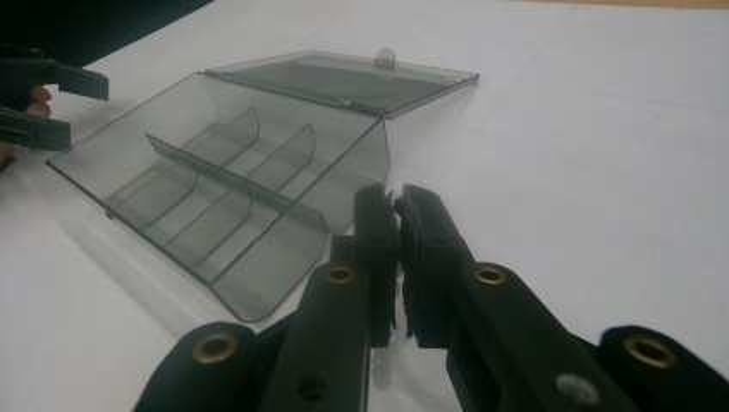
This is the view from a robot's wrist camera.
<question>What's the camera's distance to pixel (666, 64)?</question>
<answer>About 26.4 cm</answer>
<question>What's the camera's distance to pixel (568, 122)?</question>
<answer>About 23.9 cm</answer>
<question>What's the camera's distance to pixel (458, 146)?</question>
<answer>About 24.2 cm</answer>
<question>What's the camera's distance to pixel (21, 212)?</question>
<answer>About 28.0 cm</answer>
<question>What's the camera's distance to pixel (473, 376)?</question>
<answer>About 6.5 cm</answer>
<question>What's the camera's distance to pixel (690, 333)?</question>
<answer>About 14.3 cm</answer>
